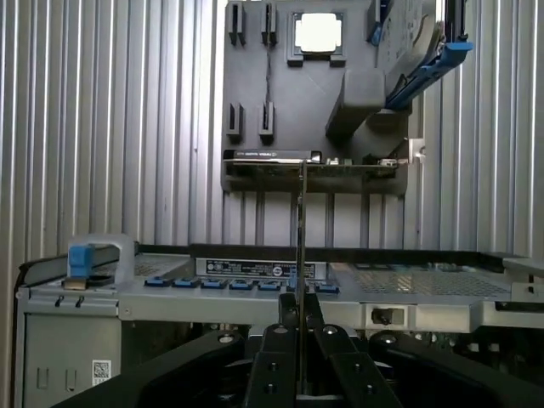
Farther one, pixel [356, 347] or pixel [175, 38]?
pixel [175, 38]
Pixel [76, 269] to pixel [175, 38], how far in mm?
roughly 291 millimetres
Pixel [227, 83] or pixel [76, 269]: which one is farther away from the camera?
pixel [227, 83]
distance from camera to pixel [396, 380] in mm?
roughly 98 millimetres
